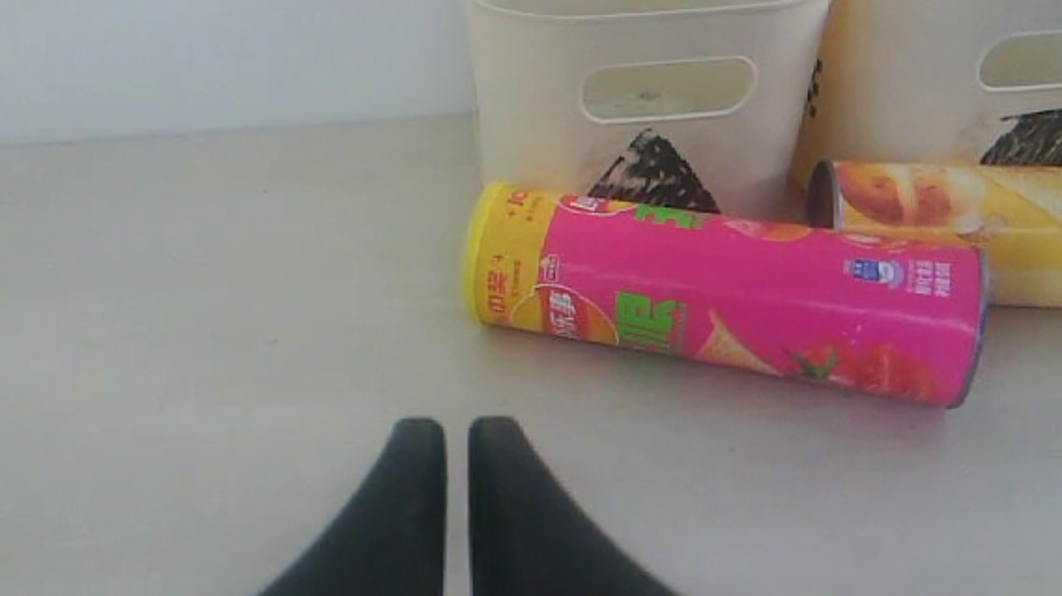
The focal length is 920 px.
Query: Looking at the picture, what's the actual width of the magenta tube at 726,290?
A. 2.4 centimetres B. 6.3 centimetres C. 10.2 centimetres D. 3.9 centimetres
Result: B.
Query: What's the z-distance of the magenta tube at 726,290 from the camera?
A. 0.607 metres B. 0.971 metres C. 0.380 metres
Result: C.
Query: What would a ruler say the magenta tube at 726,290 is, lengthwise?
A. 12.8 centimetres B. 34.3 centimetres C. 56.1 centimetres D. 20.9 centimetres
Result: D.
